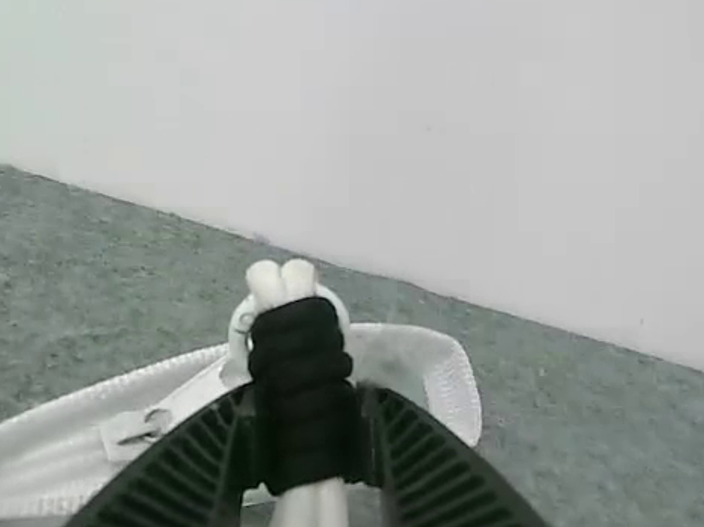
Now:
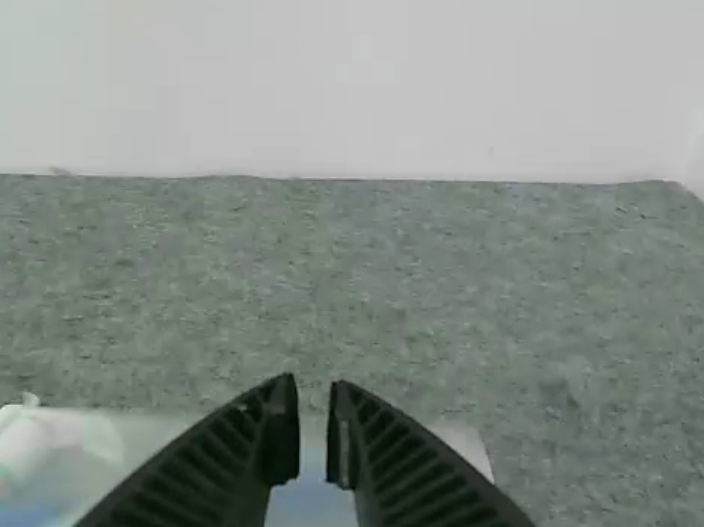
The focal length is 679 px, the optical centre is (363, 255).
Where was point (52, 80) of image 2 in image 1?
[282, 165]
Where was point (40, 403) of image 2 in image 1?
hidden
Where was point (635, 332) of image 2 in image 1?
out of view
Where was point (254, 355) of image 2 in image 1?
hidden
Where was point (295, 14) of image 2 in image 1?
[498, 159]
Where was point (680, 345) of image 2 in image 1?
out of view
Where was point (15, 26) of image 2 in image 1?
[271, 116]
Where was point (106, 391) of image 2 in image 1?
hidden
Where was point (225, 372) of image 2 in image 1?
hidden
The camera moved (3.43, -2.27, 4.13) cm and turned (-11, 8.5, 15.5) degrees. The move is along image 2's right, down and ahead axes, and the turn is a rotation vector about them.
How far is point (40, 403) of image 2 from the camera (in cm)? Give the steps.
In image 1: hidden, so can't triangulate
Depth ≈ 30.2 cm
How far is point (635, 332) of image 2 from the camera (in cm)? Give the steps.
In image 1: out of view, so can't triangulate
Depth ≈ 42.9 cm
